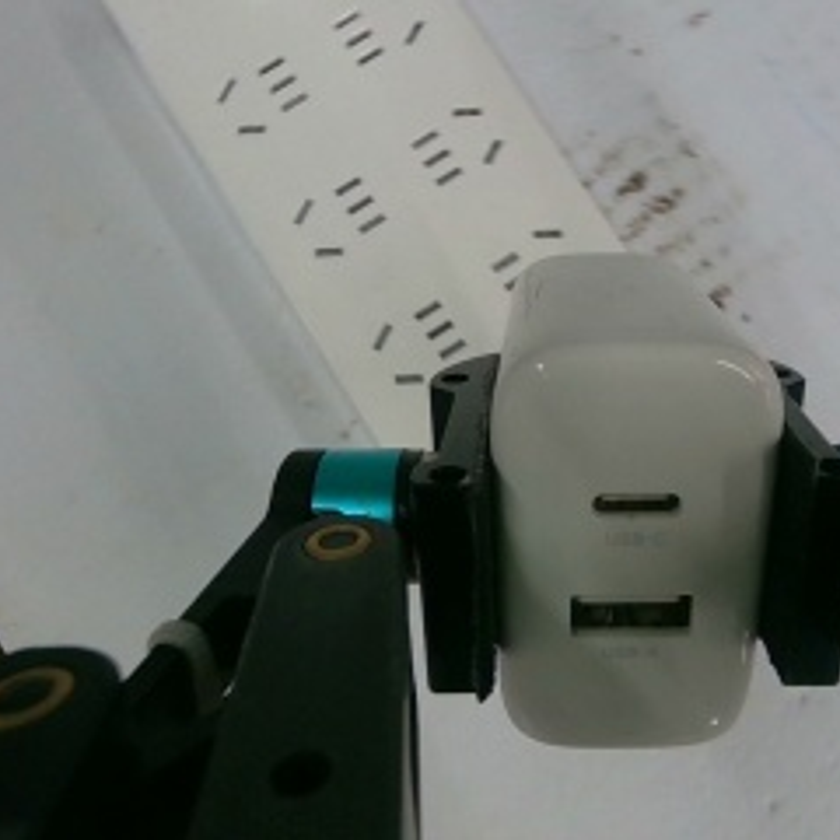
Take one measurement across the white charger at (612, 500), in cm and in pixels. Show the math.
Actual span ≈ 3.1 cm
Opposite edges: (498, 500), (768, 500)
Span in the image = 768 − 498 = 270 px
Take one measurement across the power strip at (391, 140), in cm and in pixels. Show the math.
Actual span ≈ 8.4 cm
Opposite edges: (248, 233), (501, 70)
Span in the image = √((501 − 248)² + (233 − 70)²) = 301 px
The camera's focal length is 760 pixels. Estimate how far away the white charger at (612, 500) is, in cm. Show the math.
Distance from the camera = focal length × actual span / span in the image = 760 × 3.1 / 270 = 8.7 cm
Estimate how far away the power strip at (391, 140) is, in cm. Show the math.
Distance from the camera = focal length × actual span / span in the image = 760 × 8.4 / 301 = 21.2 cm
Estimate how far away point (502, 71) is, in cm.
21.4
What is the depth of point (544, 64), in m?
0.245
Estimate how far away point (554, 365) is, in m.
0.082
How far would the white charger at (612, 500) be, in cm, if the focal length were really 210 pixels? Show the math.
Distance from the camera = focal length × actual span / span in the image = 210 × 3.1 / 270 = 2.4 cm
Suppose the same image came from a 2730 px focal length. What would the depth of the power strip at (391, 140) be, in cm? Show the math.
Distance from the camera = focal length × actual span / span in the image = 2730 × 8.4 / 301 = 76.2 cm
